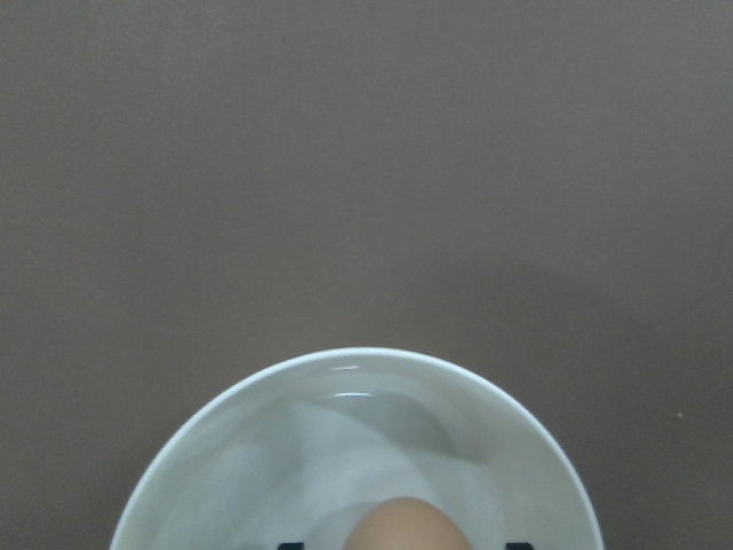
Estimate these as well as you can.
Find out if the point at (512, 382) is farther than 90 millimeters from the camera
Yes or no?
yes

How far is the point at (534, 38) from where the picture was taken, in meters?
0.190 meters

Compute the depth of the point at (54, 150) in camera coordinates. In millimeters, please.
172 millimeters

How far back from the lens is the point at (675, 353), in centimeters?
18.5 centimeters

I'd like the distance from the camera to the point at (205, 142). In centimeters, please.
17.6 centimeters

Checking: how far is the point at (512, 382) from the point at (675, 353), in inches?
2.3 inches

